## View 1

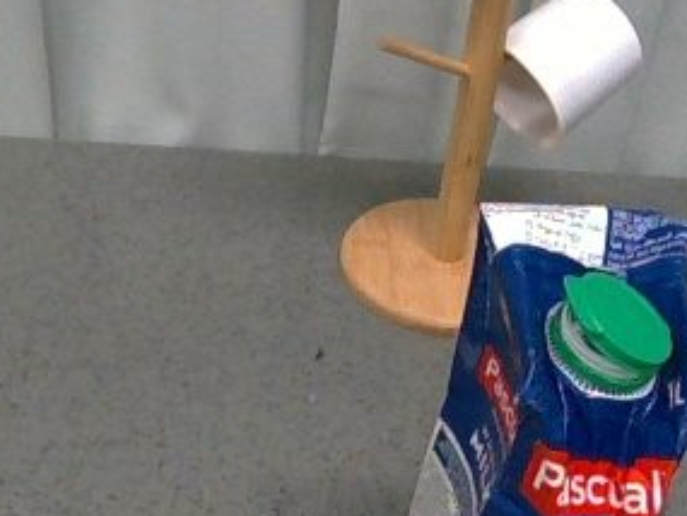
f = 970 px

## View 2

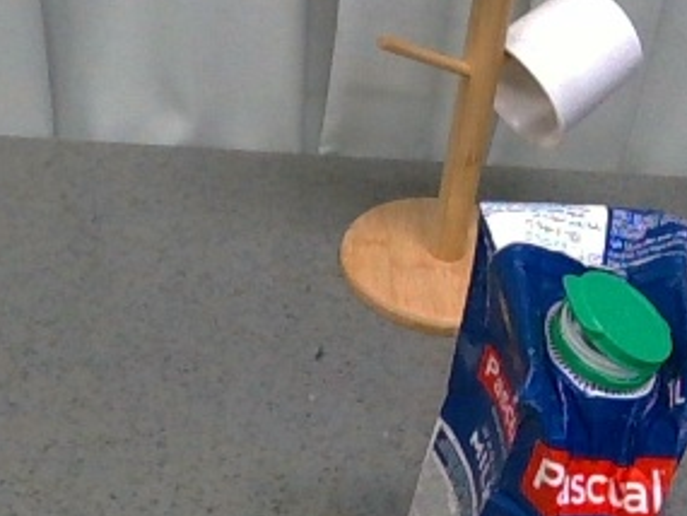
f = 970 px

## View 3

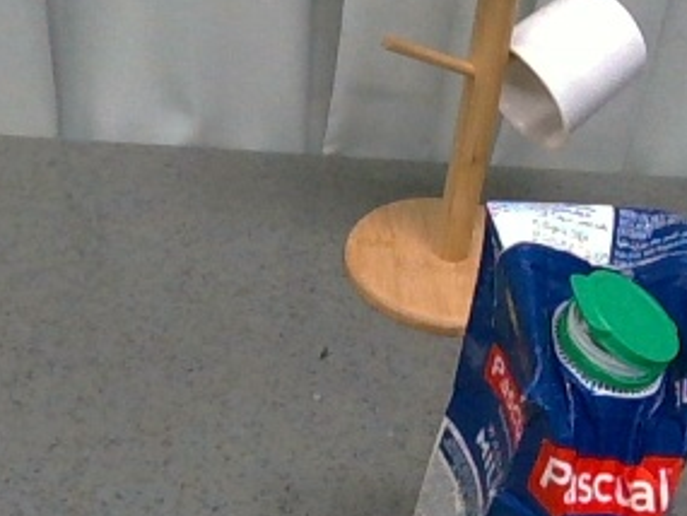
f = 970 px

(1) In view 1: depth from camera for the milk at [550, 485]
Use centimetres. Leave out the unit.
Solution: 25.3
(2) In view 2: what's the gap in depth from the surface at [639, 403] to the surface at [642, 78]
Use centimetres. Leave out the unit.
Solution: 42.9
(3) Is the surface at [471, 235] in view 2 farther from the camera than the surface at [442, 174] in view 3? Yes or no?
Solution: No.
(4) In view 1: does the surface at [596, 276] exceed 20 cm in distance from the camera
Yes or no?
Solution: Yes.
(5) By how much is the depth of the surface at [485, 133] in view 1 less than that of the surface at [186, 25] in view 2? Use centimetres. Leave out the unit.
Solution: 10.4
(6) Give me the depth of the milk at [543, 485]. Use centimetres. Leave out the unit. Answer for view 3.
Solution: 25.7
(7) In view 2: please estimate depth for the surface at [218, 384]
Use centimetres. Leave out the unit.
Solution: 49.8
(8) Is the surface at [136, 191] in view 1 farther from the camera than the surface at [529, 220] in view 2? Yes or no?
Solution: Yes.
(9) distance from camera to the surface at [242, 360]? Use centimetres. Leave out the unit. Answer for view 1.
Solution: 51.4
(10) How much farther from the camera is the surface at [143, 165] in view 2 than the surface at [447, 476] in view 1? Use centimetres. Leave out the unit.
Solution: 33.1
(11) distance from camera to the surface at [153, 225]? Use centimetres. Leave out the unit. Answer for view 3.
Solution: 61.3
